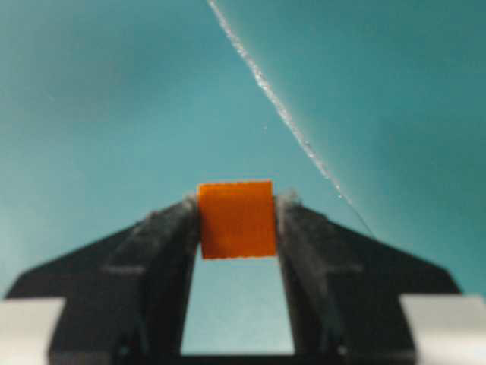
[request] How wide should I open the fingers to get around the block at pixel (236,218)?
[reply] I'd say 2.3 centimetres.
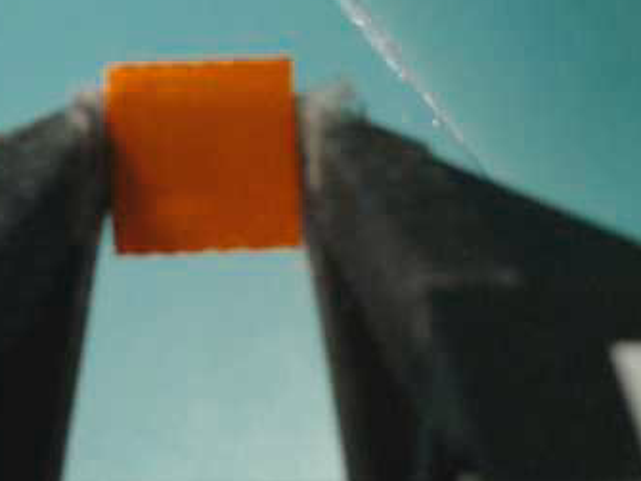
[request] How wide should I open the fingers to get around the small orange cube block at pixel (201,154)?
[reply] I'd say 2.3 centimetres.
